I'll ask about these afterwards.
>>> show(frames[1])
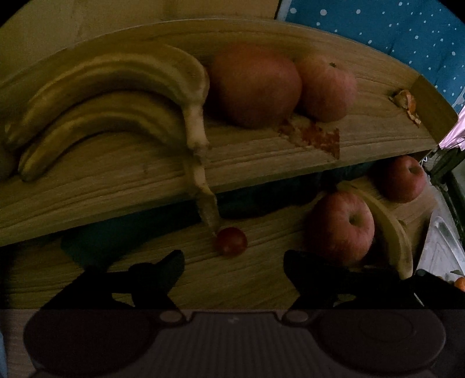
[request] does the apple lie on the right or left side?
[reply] right
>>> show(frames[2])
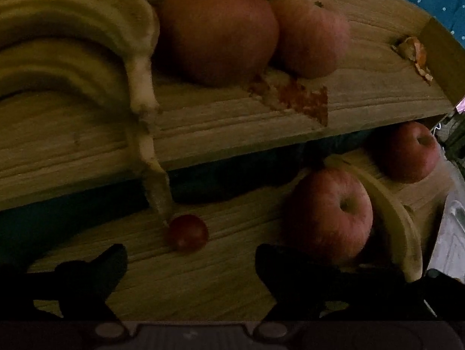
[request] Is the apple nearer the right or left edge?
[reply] right
